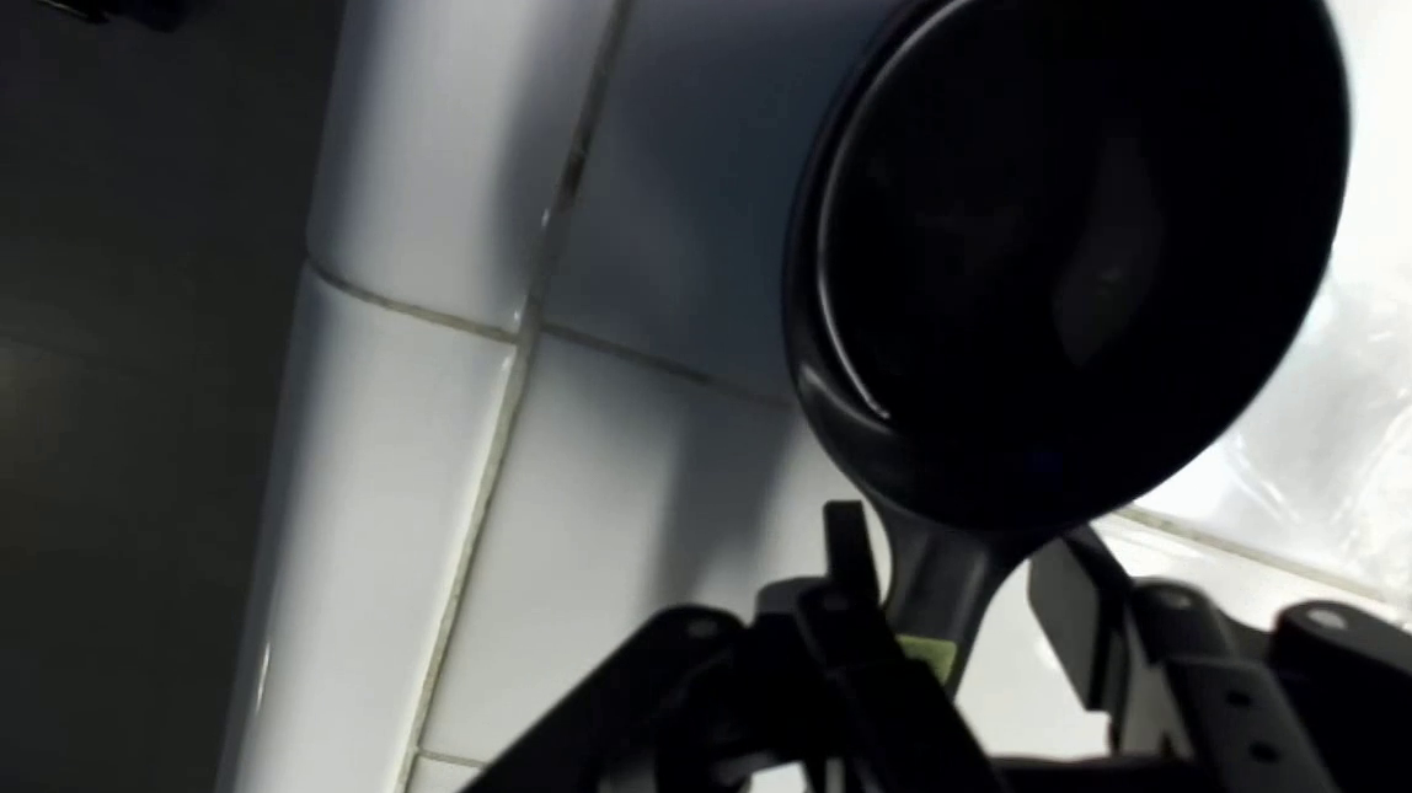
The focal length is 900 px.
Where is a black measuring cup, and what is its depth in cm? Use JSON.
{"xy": [1074, 182], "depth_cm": 15.2}
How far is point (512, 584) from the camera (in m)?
0.192
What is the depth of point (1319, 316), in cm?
18.3
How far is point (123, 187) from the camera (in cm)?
95.0
